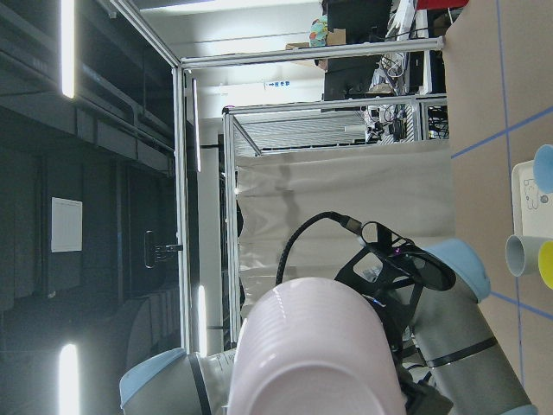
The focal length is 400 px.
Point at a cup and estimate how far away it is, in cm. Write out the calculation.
Pixel: (521, 248)
Opposite edges: (526, 274), (528, 236)
Apparent size = √((528 − 526)² + (274 − 236)²) = 38 px
Physical size ≈ 6.8 cm
Depth = focal length × physical size / apparent size = 400 × 6.8 / 38 = 71.6 cm
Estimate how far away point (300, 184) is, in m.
1.962
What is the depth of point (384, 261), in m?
0.372
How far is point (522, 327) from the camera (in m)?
0.898
